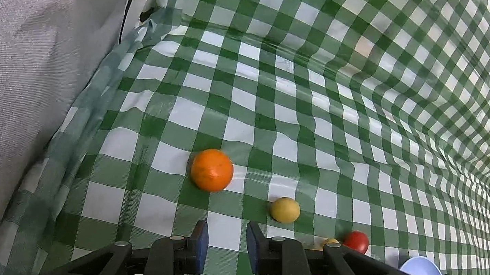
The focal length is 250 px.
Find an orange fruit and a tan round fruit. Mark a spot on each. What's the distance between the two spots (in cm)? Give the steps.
Orange fruit: pixel (212, 171), depth ~ 22.1 cm
Tan round fruit: pixel (286, 209), depth ~ 24.3 cm
Difference in the image plane ~ 8.1 cm
Depth difference = 24.3 - 22.1 = 2.2 cm
Straight-line distance = sqrt(difference in the image plane**2 + depth difference**2) = sqrt(8.1**2 + 2.2**2) = 8.4 cm
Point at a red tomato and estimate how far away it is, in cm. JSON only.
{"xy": [356, 240], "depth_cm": 25.9}
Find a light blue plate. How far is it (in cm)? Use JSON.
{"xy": [420, 268], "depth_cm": 27.0}
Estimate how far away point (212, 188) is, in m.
0.229
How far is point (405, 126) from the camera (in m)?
0.456
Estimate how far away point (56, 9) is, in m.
0.128
